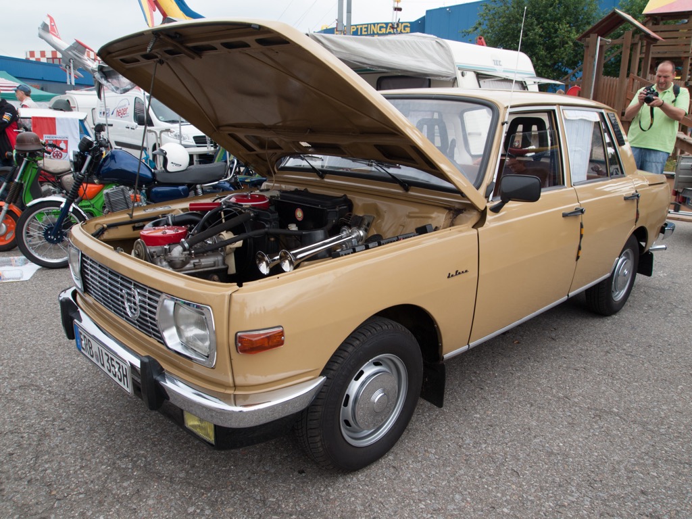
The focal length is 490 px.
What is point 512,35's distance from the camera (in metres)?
17.5

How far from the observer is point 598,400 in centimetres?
304

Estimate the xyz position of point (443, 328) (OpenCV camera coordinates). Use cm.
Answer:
(50, 35, 247)

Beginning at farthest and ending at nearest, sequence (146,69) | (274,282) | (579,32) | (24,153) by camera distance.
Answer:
(579,32) > (24,153) > (146,69) > (274,282)

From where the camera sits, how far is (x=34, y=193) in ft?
20.6

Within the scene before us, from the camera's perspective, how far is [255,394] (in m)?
1.84

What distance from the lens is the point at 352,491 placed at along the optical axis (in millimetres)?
2244

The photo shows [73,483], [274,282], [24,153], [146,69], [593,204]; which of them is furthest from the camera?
[24,153]

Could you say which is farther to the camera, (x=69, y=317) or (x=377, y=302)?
(x=69, y=317)

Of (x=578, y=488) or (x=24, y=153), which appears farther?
(x=24, y=153)

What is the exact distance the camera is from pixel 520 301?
9.62 ft

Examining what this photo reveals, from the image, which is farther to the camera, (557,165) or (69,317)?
(557,165)

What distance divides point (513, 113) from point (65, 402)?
317 centimetres

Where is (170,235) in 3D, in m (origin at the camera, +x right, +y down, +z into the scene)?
(-0.89, -0.12, 2.47)

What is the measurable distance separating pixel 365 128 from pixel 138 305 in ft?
4.63

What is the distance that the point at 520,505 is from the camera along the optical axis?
2.19 m

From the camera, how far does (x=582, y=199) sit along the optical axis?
10.8 ft

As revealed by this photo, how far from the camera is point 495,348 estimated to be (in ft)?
12.2

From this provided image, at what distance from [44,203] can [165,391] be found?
15.1ft

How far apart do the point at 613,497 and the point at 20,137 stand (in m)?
6.79

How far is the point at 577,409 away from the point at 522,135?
1.71 m

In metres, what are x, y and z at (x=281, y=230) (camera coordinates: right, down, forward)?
(-0.35, -0.15, 2.62)

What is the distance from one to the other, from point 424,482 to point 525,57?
1156 centimetres
